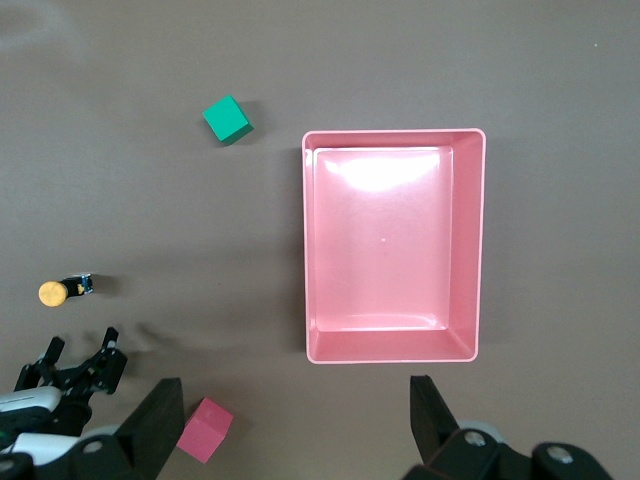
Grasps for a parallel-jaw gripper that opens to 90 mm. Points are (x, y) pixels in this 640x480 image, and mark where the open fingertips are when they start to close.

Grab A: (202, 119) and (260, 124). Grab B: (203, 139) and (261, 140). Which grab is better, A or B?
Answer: A

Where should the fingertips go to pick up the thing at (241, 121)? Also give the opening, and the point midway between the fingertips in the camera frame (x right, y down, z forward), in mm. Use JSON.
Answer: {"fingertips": [[212, 134], [250, 108]], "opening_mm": 71, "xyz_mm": [-138, -182, 585]}

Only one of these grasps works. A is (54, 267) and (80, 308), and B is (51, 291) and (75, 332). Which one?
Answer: A

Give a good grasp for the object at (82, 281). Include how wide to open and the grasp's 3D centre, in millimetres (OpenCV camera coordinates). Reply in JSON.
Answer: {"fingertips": [[59, 271], [75, 305]], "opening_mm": 57, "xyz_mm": [-390, 72, 587]}

